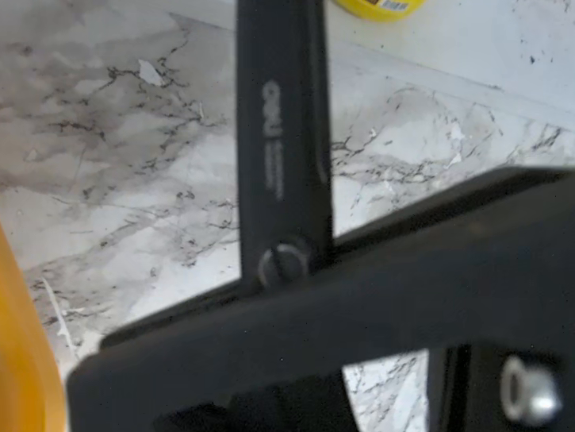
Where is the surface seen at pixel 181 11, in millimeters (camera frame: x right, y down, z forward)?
(-52, -89, 278)

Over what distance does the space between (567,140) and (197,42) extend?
9.96 inches

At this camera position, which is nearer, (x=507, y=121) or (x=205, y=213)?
(x=205, y=213)

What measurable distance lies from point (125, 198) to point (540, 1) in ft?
0.970

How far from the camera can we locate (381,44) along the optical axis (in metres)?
0.312

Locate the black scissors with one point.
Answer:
(281,112)

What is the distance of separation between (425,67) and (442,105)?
0.027 m

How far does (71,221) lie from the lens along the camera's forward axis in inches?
9.28

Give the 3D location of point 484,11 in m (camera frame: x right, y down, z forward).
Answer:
(0.119, -0.112, 0.356)

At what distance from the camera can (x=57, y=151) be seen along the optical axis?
242 mm

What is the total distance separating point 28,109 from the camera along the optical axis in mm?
242

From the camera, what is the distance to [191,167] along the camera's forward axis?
26.6 cm

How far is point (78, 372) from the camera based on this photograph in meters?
0.077

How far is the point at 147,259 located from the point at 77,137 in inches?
2.33

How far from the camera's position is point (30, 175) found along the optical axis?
23.4 centimetres

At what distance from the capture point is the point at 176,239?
0.253 m
